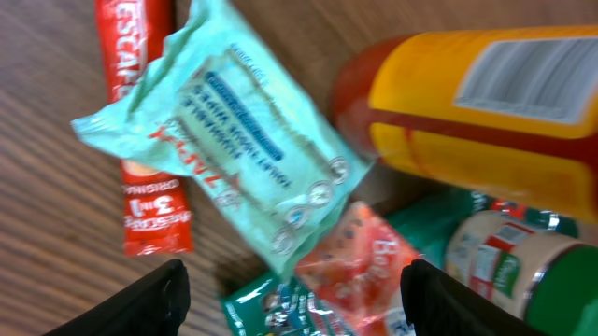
The gripper's vertical error to the pale teal packet seen at (x=217, y=120), expressed in its own frame, is 1.4 in up.
